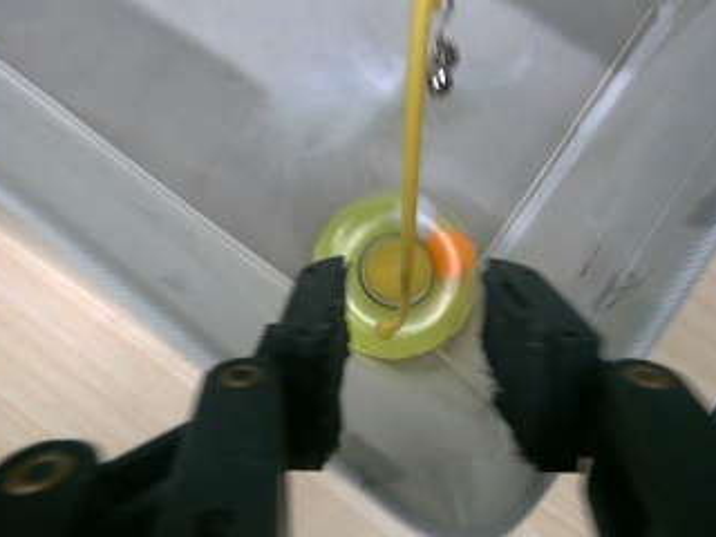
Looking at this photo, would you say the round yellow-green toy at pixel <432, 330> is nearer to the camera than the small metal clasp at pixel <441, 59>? yes
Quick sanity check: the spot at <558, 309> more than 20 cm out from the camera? no
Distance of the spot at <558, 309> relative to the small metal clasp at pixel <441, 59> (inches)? 10.0 in
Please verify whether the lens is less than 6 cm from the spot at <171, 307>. no
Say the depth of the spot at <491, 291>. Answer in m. 0.095 m
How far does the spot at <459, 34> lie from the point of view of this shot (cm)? 29.5 cm
